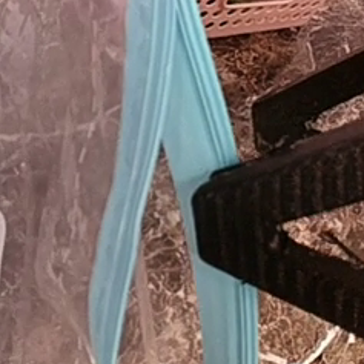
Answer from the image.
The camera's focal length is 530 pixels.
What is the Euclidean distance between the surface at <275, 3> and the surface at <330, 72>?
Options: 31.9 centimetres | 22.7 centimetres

31.9 centimetres

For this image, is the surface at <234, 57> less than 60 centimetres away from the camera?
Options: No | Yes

Yes

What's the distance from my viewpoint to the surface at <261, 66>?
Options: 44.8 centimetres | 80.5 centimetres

44.8 centimetres

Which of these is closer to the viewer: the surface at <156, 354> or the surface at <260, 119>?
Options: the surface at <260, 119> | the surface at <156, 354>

the surface at <260, 119>

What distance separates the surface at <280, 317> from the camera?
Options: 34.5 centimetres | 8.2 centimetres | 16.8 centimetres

34.5 centimetres

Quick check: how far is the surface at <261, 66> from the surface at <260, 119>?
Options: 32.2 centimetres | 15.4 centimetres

32.2 centimetres

